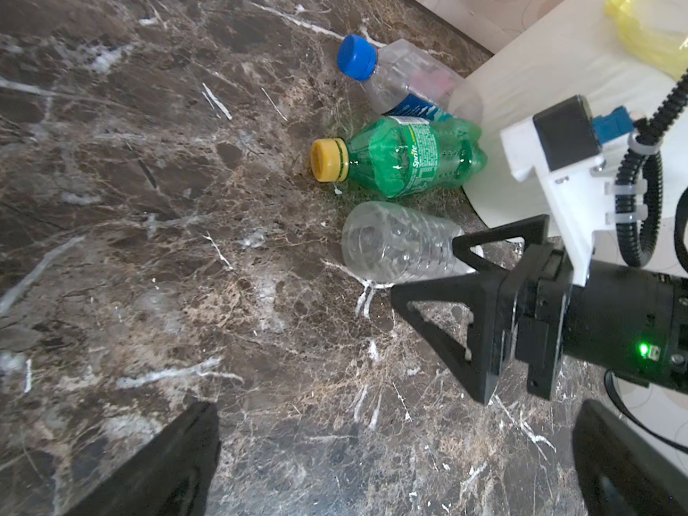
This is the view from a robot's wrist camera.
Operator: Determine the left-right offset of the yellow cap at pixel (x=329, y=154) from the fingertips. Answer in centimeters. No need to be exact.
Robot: Around 4 cm left.
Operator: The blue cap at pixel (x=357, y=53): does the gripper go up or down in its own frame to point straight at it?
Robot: It's up.
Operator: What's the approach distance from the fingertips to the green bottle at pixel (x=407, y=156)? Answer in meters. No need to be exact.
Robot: Still 0.21 m.
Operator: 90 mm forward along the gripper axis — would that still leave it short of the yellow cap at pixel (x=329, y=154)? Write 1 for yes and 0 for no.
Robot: 1
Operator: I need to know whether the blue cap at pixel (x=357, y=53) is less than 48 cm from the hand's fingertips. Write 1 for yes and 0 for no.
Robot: 1
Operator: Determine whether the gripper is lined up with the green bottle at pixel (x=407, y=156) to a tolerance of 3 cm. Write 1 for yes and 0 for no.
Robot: 1
